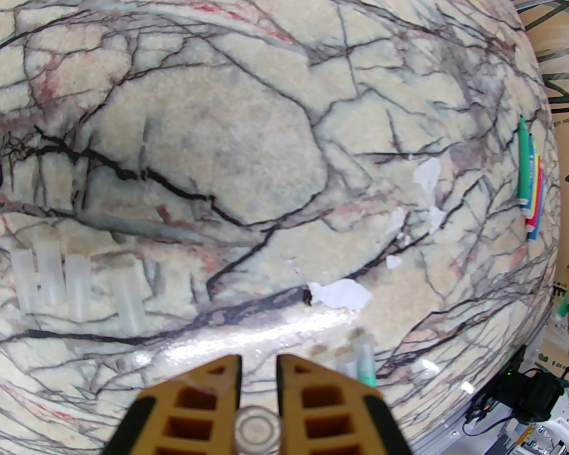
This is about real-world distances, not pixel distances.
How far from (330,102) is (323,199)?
0.06m

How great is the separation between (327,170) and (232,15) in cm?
11.6

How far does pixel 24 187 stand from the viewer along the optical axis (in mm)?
128

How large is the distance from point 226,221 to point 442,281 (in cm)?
19.4

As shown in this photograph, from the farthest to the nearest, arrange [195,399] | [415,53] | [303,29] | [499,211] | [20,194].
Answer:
1. [499,211]
2. [415,53]
3. [303,29]
4. [20,194]
5. [195,399]

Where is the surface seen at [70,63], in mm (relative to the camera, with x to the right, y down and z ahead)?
(-111, -91, 128)

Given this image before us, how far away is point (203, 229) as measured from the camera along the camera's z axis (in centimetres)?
15.9

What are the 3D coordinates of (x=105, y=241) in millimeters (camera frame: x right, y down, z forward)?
(-83, 12, 145)

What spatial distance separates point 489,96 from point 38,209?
1.364ft

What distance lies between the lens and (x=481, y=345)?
0.853ft

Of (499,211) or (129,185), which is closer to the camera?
(129,185)

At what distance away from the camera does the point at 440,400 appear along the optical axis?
9.75 inches

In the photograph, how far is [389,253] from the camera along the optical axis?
19.5 cm

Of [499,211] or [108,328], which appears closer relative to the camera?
[108,328]

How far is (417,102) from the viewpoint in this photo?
0.636 ft

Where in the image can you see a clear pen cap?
(258, 429)

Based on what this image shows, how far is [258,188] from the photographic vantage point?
16.6 cm

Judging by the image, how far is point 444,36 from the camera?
20.3 centimetres
